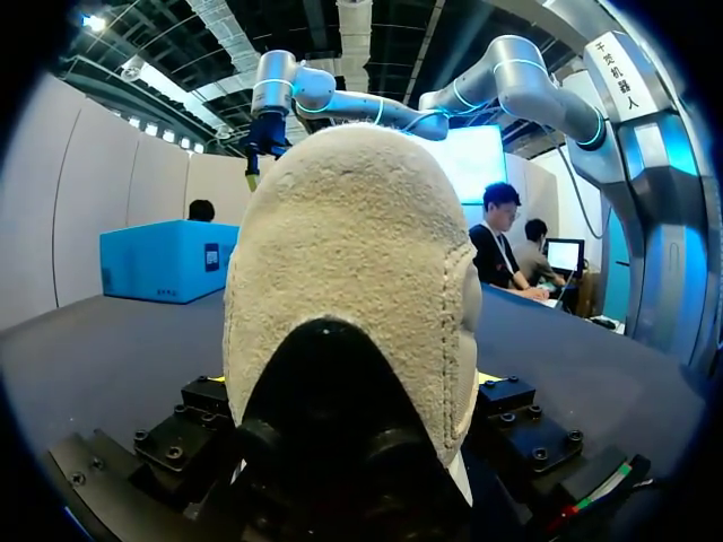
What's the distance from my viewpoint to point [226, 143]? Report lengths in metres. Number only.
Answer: 4.19
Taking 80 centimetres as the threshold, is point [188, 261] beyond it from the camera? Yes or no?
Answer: No.
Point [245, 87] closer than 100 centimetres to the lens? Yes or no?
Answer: No.
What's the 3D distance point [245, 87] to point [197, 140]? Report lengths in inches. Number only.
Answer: 73
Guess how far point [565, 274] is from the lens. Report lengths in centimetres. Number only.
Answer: 170
